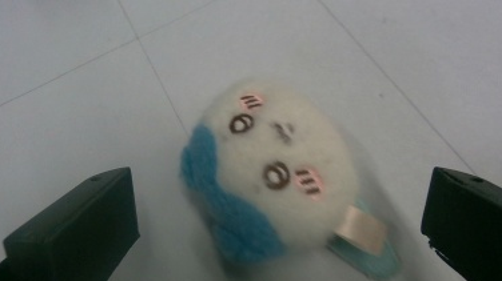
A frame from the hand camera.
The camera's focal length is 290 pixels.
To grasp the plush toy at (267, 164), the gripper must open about 4.7 cm.
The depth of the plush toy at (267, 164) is 8.6 cm.
